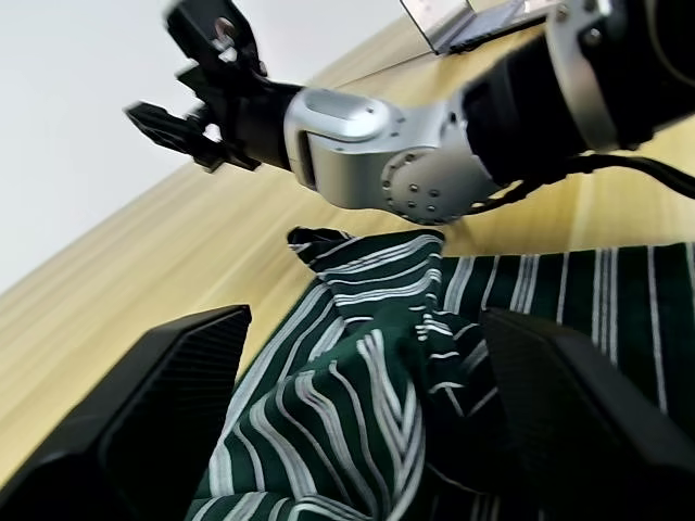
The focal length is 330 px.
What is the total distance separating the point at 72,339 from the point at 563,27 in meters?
0.49

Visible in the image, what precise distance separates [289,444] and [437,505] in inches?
2.56

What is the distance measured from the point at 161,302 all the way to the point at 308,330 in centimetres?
21.8

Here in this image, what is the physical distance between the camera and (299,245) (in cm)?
24.4

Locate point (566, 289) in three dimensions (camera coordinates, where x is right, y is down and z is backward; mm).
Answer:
(111, 4, -172)

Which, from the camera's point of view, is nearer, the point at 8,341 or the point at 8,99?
the point at 8,341

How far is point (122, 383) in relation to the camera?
0.06 m

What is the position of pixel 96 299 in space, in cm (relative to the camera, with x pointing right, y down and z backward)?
(-33.3, 2.2, -42.5)

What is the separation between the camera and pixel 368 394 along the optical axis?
13.3 cm

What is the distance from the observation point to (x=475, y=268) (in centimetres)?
20.5

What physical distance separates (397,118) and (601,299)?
0.14 metres

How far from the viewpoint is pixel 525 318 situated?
0.08m

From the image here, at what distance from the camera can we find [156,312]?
34.1cm

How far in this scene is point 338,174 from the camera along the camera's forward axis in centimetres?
20.1

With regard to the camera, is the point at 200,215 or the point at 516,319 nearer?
the point at 516,319

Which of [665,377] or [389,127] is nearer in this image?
[665,377]

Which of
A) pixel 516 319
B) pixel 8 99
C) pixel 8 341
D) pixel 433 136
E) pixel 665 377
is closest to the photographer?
pixel 516 319

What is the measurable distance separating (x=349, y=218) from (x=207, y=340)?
267 millimetres

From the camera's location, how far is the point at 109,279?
1.502 feet

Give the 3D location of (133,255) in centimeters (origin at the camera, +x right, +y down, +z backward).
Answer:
(-33.0, -3.9, -49.3)

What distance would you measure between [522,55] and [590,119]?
0.04 m

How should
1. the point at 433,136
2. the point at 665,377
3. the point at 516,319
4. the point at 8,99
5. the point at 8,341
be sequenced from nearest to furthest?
the point at 516,319 < the point at 665,377 < the point at 433,136 < the point at 8,341 < the point at 8,99

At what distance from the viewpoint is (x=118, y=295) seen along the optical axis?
407 mm
